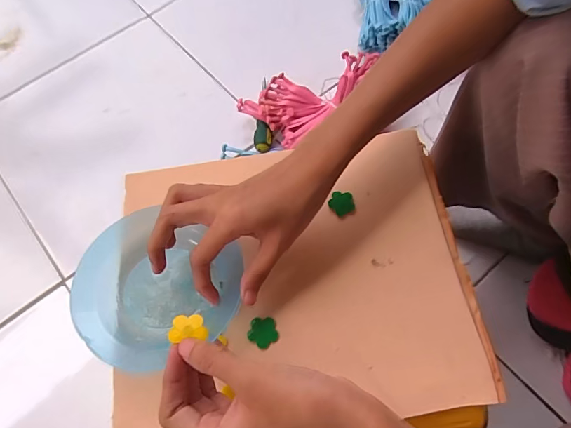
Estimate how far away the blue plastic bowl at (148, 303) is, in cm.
31.1
